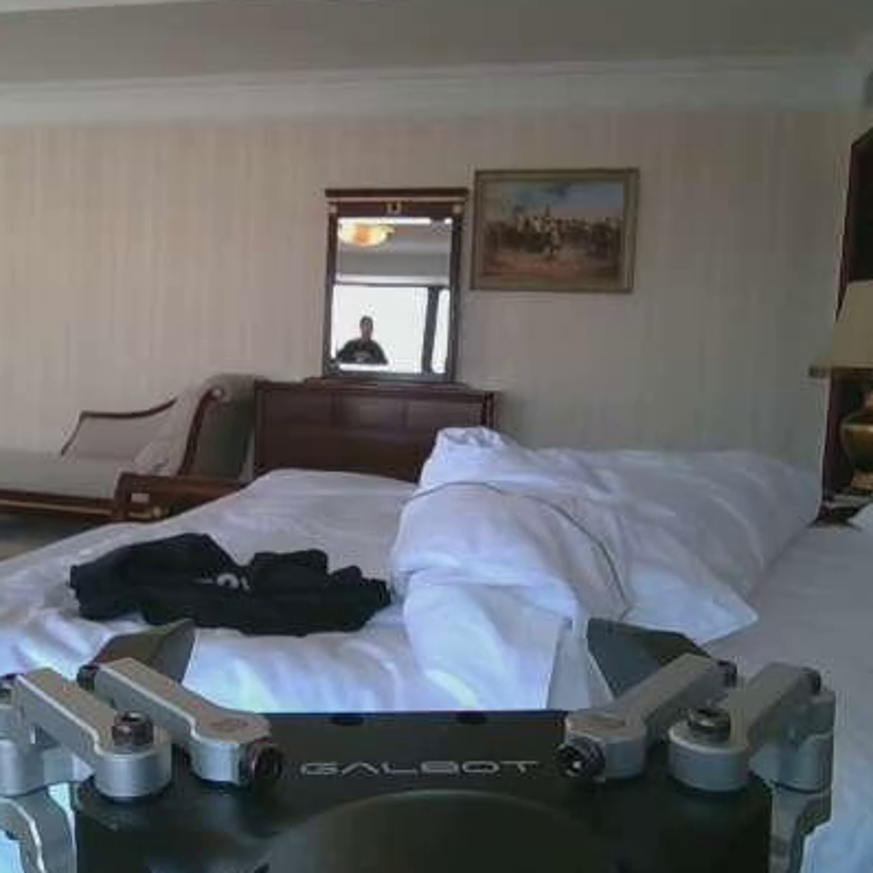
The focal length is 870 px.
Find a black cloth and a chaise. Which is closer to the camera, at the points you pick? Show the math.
Black cloth: at (169, 580), depth: about 117.7 cm
Chaise: at (194, 433), depth: about 399.5 cm
Comparison: 117.7 < 399.5
Closer: black cloth
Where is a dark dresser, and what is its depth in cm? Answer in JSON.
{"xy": [325, 426], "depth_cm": 412.1}
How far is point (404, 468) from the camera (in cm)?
404.5
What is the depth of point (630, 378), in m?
4.24
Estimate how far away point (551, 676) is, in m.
0.90
